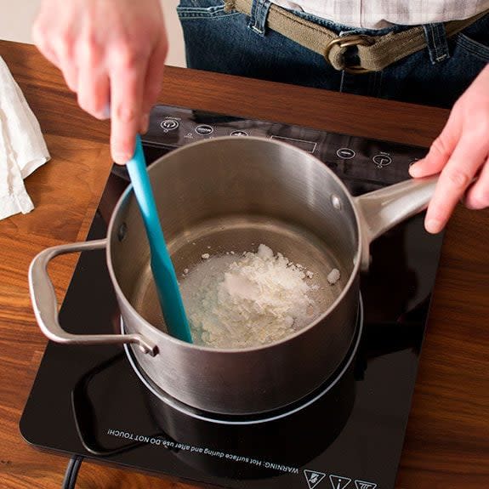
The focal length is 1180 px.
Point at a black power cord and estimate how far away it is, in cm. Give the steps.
Pixel: (71, 472)
Opposite edges: (66, 488), (78, 455)
Size in the image = √((78 − 66)² + (488 − 455)²) = 35 px
True size ≈ 2.8 cm
Distance = focal length × true size ÷ size in the image = 1180 × 2.8 ÷ 35 = 94.4 cm
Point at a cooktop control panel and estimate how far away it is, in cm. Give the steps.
Pixel: (308, 139)
Opposite edges: (150, 121), (423, 156)
Size in the image = √((423 − 150)² + (156 − 121)²) = 275 px
True size ≈ 25.0 cm
Distance = focal length × true size ÷ size in the image = 1180 × 25.0 ÷ 275 = 107.3 cm
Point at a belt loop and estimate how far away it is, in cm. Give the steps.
Pixel: (436, 42)
Opposite edges: (433, 24), (440, 62)
Size in the image = √((440 − 433)² + (62 − 24)²) = 39 px
True size ≈ 3.7 cm
Distance = focal length × true size ÷ size in the image = 1180 × 3.7 ÷ 39 = 111.9 cm
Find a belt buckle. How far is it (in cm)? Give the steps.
Pixel: (347, 44)
Opposite edges: (331, 40), (371, 70)
Size in the image = √((371 − 331)² + (70 − 40)²) = 50 px
True size ≈ 4.7 cm
Distance = focal length × true size ÷ size in the image = 1180 × 4.7 ÷ 50 = 110.9 cm
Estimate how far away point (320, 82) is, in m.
1.228
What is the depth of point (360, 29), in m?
1.118
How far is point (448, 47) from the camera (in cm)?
114.5
